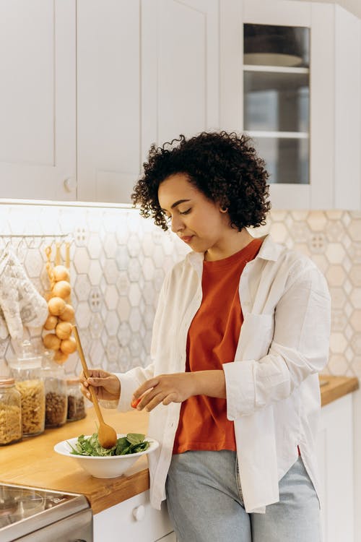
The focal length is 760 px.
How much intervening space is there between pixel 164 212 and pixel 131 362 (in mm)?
881

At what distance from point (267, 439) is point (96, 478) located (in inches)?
15.6

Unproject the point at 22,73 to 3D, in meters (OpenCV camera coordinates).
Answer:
(-0.36, -0.46, 1.74)

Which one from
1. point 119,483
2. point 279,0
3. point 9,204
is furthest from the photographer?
point 279,0

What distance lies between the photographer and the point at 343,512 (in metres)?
2.81

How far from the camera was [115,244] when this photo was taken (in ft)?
8.48

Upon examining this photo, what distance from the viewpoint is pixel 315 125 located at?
8.90 feet

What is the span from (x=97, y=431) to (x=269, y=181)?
1086 millimetres

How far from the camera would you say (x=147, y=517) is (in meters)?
1.79

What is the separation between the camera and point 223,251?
1.91m

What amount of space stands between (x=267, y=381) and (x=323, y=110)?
4.50 feet

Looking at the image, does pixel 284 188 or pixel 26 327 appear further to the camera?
pixel 284 188

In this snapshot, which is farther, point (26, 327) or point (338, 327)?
point (338, 327)

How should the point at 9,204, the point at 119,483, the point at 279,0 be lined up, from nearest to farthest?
the point at 119,483, the point at 9,204, the point at 279,0

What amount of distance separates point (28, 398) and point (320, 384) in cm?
116

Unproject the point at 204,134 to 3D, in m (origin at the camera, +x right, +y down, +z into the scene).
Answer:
(0.06, -0.35, 1.92)

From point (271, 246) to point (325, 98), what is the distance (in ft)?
3.57

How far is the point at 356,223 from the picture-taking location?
118 inches

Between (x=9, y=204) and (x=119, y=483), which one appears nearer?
(x=119, y=483)

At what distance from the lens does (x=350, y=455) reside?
9.52 feet

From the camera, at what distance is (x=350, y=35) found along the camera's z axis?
2799mm

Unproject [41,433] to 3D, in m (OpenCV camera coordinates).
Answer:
(-0.39, 0.46, 2.12)

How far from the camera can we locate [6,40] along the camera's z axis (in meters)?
1.70
